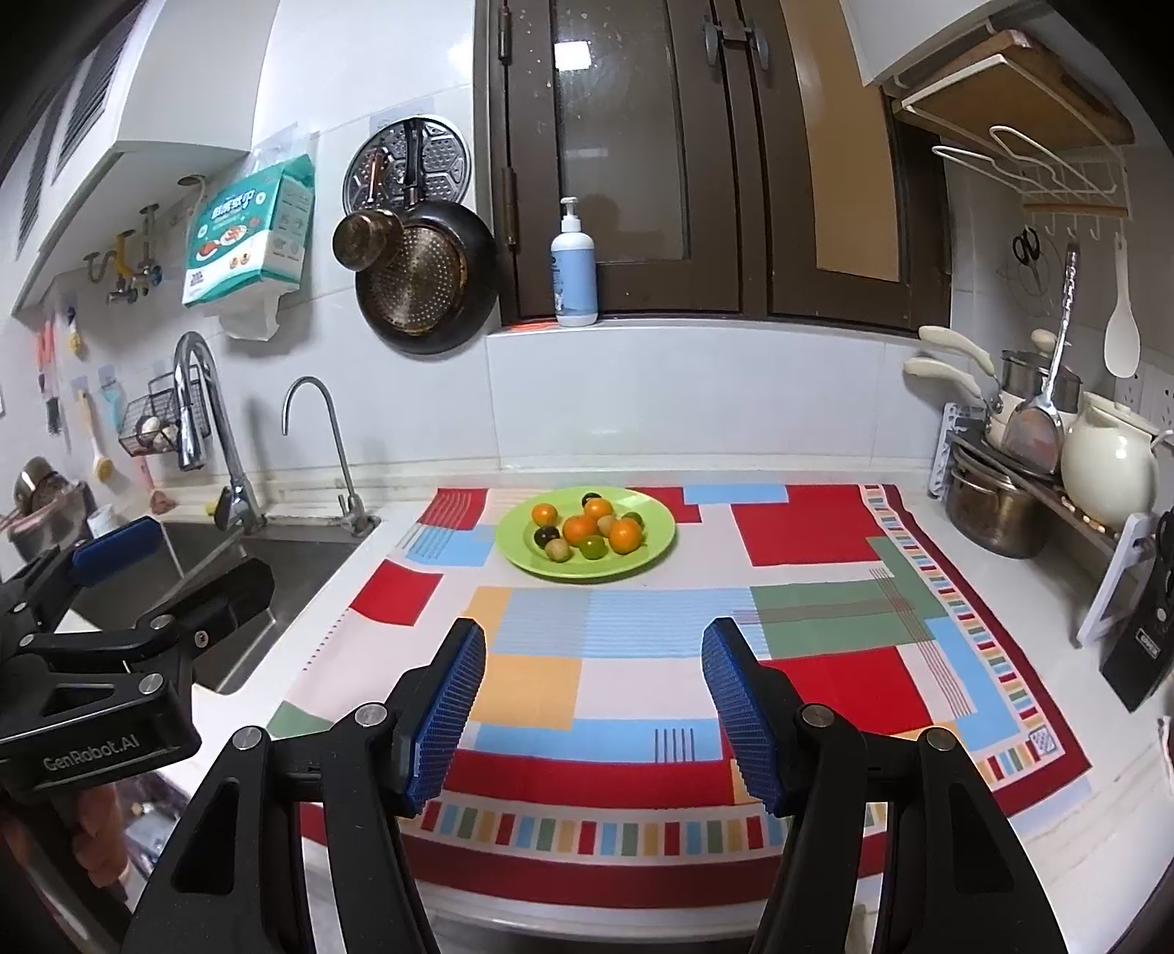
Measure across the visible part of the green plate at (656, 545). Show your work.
True size ≈ 21.9 cm
Edge pixels: (495, 534), (676, 534)
Apparent size = 676 − 495 = 181 px
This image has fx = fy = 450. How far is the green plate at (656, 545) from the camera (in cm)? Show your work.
Distance = focal length × true size / apparent size = 450 × 21.9 / 181 = 54.4 cm
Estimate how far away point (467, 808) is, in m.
0.25
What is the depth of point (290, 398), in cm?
45.2
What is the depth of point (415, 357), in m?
0.61
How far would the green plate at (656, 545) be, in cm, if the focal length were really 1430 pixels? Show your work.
Distance = focal length × true size / apparent size = 1430 × 21.9 / 181 = 173.0 cm
